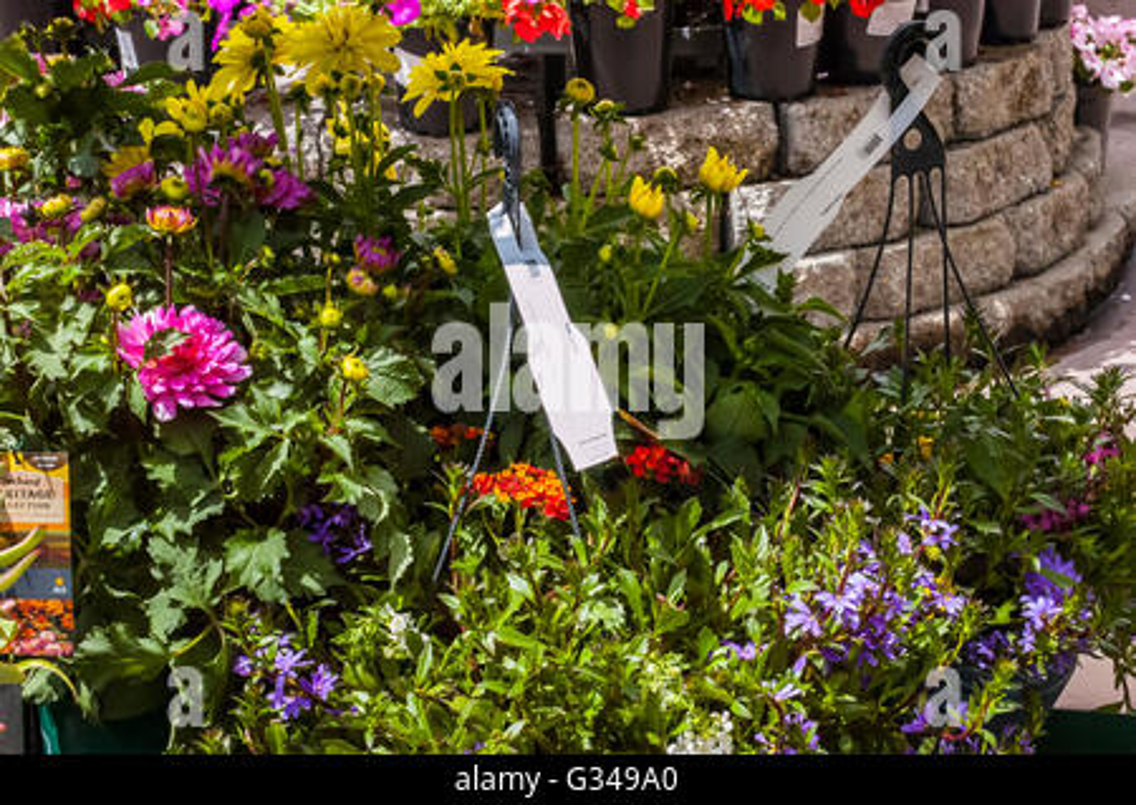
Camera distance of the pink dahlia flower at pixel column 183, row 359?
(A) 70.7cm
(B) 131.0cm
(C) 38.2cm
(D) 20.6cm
B
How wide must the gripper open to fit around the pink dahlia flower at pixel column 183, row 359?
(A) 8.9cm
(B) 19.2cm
A
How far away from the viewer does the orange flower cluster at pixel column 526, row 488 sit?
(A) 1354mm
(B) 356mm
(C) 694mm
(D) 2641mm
A
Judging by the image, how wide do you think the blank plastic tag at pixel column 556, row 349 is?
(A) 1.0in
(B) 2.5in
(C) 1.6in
C
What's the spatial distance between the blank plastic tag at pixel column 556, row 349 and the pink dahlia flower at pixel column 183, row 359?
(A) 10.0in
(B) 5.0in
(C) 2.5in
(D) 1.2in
A
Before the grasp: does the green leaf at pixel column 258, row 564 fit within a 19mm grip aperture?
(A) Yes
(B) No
B
